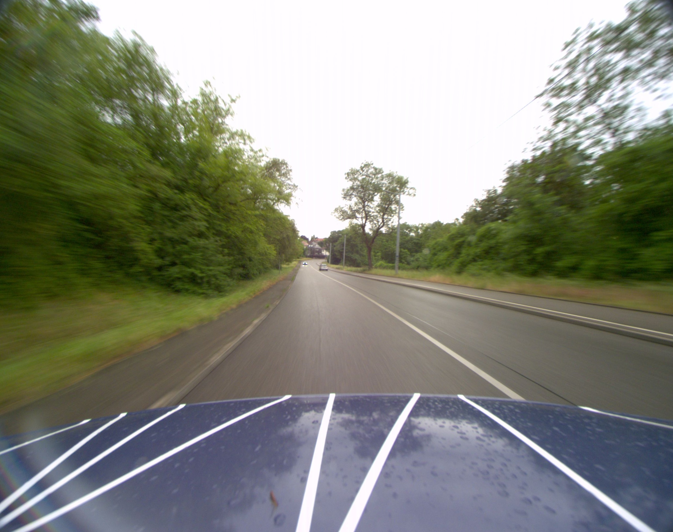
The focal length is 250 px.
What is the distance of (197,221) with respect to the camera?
9905mm

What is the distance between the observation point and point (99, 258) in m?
7.97

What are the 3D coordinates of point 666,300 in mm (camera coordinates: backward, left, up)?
(-6801, -8823, -915)

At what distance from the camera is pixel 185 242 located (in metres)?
11.4

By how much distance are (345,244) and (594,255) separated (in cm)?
5324

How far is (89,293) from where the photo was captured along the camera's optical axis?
6.98 metres

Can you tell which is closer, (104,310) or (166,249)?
(104,310)

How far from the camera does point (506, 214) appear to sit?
21.4 m

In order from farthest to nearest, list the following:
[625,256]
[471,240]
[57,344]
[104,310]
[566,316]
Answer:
[471,240] → [625,256] → [566,316] → [104,310] → [57,344]

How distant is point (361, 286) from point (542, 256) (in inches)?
392

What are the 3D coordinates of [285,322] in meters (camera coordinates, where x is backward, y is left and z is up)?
(-7.53, 1.55, -1.72)

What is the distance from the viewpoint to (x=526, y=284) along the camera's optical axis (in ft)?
37.8

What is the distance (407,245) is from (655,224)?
214ft

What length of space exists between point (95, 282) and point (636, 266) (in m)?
19.1

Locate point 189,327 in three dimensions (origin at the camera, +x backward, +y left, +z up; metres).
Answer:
(-5.97, 3.54, -1.49)

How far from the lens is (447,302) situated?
9.73 metres

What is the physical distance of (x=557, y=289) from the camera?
10.2 meters

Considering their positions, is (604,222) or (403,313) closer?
(403,313)

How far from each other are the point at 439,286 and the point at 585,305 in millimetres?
7844

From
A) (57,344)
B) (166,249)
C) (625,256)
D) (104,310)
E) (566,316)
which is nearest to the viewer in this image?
(57,344)

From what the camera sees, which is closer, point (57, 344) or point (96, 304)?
point (57, 344)

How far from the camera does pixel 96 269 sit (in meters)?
7.31

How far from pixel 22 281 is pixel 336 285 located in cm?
1553
